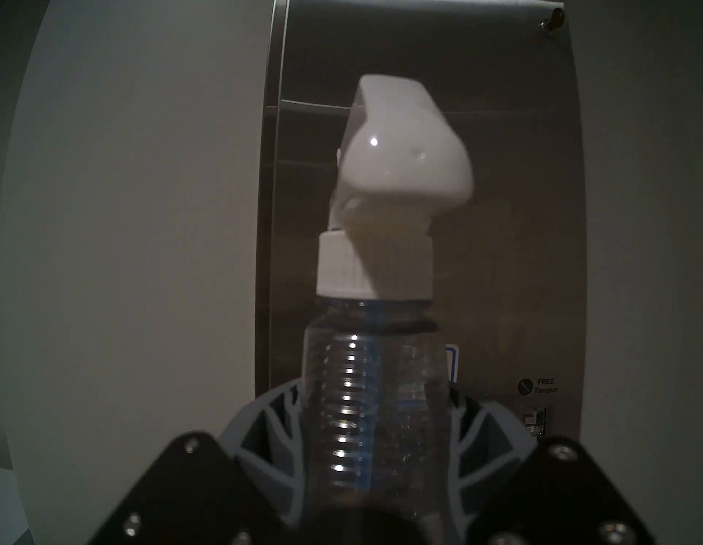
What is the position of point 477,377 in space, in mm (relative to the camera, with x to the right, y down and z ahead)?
(115, 96, 311)

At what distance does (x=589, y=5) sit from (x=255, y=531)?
63.7cm

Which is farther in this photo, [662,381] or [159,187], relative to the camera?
[662,381]

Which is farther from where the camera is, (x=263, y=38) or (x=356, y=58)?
(x=263, y=38)

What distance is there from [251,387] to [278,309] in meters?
0.078

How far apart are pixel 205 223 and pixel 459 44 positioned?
0.965ft

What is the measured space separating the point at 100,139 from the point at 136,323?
0.186 metres

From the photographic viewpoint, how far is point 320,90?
0.999 ft

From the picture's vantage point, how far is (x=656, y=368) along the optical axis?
1.303 ft

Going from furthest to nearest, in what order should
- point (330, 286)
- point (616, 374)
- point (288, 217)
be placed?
point (616, 374)
point (288, 217)
point (330, 286)

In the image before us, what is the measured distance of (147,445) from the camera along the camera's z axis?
32.3 cm

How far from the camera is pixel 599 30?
1.318 ft

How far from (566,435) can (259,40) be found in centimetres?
50.6

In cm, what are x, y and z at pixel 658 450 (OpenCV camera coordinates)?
(42.3, 24.7, 39.4)

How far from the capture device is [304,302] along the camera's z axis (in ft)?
0.973

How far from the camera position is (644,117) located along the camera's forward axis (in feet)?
1.344

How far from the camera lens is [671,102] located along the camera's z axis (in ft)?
1.365

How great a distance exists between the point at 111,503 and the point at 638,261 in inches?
26.37

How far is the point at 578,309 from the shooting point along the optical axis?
0.325 metres

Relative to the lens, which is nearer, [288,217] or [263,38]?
[288,217]

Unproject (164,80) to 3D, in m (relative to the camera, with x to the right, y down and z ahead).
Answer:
(-0.188, -0.192, 0.338)

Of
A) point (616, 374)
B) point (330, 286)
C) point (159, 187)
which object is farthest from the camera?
point (616, 374)

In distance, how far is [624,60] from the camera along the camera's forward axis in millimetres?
407
